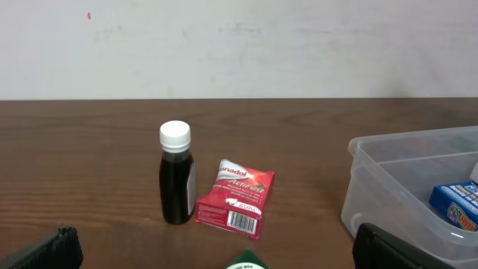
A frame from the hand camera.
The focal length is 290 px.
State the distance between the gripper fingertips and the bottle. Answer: 19.0 centimetres.
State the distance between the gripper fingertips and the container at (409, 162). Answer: 31.3 centimetres.
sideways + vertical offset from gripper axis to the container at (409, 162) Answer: Right by 22.0 centimetres; down by 9.2 centimetres.
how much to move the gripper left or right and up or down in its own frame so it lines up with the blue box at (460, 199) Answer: Right by 27.0 centimetres; down by 12.3 centimetres.
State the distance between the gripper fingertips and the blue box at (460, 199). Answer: 34.6 centimetres.
